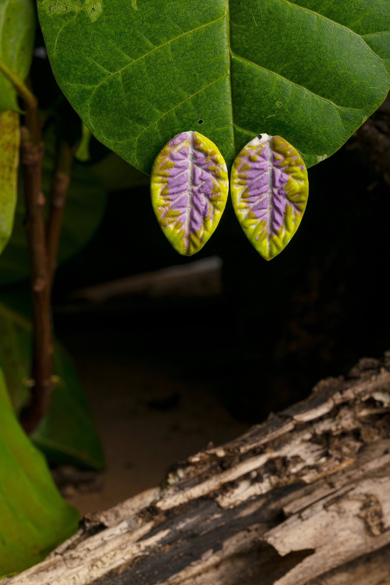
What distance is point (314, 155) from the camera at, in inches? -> ~5.6 in
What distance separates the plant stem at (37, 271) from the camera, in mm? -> ~227 mm
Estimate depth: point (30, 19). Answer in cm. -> ~17.5 cm
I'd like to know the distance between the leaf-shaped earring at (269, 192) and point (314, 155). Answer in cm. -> ~1.3 cm
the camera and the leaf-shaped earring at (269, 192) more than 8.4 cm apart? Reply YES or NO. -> YES
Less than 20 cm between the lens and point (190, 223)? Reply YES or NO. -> YES
